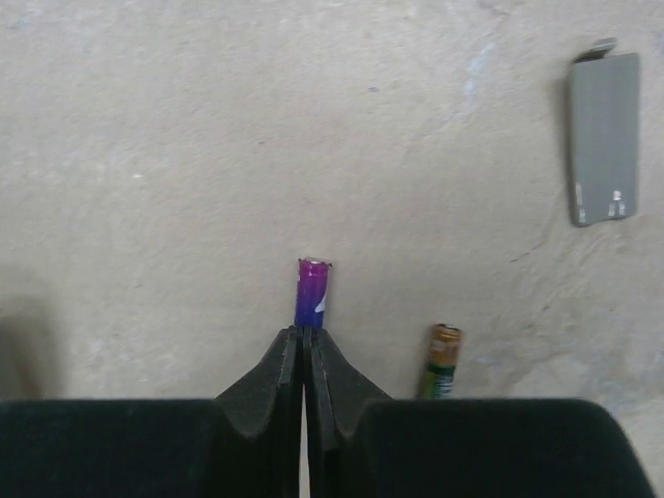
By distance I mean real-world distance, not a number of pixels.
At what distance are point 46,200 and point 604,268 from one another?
0.20m

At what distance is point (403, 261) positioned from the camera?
0.535ft

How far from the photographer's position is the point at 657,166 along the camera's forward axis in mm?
169

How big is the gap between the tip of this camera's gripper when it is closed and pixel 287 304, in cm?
1.7

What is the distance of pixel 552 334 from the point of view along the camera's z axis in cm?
17.2

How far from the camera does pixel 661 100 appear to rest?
6.53 inches

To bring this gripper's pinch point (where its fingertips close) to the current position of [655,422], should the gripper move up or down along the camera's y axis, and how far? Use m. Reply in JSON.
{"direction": "down", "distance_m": 0.040}

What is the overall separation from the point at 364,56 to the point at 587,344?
13.5cm

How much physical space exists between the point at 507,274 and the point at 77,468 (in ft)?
0.53

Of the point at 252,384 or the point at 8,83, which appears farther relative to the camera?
the point at 8,83

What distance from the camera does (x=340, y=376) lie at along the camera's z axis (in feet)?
0.33

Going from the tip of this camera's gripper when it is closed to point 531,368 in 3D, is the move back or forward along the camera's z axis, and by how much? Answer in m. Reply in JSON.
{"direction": "forward", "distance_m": 0.026}

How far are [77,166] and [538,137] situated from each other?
16.0cm

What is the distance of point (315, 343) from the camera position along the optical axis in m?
0.13

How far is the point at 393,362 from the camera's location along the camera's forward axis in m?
0.17

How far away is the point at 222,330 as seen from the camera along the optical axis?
159mm

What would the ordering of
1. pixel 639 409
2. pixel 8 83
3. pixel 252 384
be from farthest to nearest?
pixel 639 409
pixel 8 83
pixel 252 384

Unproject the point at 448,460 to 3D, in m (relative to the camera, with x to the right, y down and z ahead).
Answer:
(0.008, 0.015, 0.031)

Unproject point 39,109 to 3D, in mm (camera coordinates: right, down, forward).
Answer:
(-97, -46, 144)

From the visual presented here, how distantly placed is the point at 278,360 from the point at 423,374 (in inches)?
3.01

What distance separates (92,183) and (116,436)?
139mm

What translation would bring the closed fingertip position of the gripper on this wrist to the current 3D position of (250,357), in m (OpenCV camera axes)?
(-0.020, 0.011, 0.014)

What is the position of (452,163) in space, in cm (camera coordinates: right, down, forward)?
(4.2, -3.0, 16.1)

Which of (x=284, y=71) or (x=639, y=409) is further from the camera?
(x=639, y=409)

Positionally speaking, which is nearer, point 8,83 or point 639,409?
point 8,83

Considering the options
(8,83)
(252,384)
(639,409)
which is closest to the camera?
(252,384)

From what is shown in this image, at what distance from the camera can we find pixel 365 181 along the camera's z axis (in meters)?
0.16
